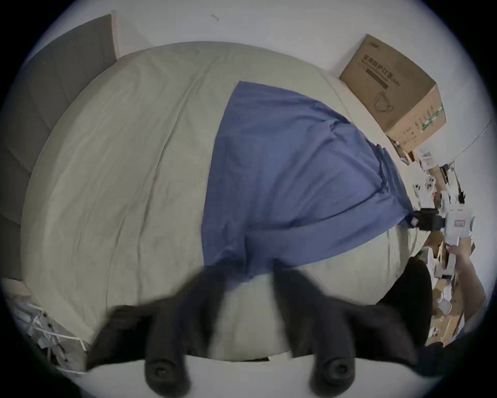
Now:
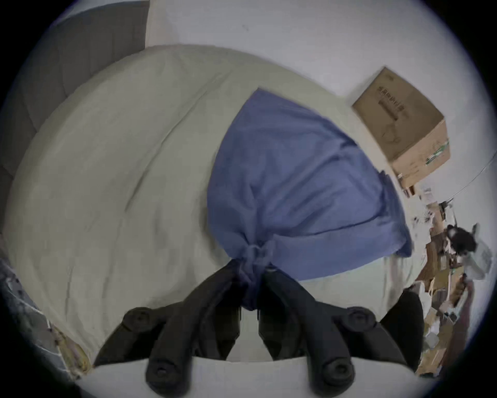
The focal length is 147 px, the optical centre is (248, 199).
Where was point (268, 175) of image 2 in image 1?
[263, 175]
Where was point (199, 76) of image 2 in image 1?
[178, 81]
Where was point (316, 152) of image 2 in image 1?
[306, 139]
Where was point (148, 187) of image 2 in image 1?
[156, 210]
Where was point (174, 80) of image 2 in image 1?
[154, 91]
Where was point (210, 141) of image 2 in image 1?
[202, 152]
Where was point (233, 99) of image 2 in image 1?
[216, 100]
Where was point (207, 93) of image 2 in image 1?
[189, 99]
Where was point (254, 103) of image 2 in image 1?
[238, 99]
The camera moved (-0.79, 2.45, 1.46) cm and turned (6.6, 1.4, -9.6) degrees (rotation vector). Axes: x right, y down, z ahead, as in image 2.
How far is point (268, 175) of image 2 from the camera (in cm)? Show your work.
In image 1: (263, 175)
Lens distortion: small
Without the rotation = (263, 175) rotated by (-6.6, -1.4, 9.6) degrees = (262, 195)
Disparity in y = 195 - 175 = 20 px
Pixels from centre = 195 - 199 = -4 px
Depth = (focal length * move down - pixels from centre * move ahead) / disparity = (147 * 2.45 - (-4) * 1.46) / 20 = (360.15 - (-5.84)) / 20 = 365.99 / 20 = 18.3 cm
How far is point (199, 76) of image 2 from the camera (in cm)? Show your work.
In image 1: (178, 81)
Lens distortion: too large to triangulate
Estimated depth ≈ 26.8 cm
